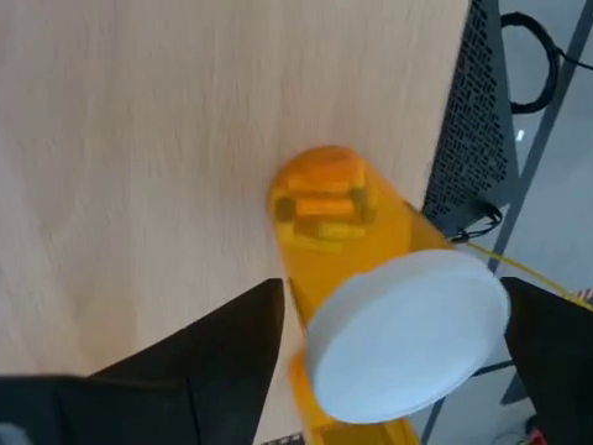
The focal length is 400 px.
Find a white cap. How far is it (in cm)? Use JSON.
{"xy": [408, 325], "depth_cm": 7.5}
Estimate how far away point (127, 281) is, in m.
0.121
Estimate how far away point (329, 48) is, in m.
0.104
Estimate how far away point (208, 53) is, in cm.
9.5
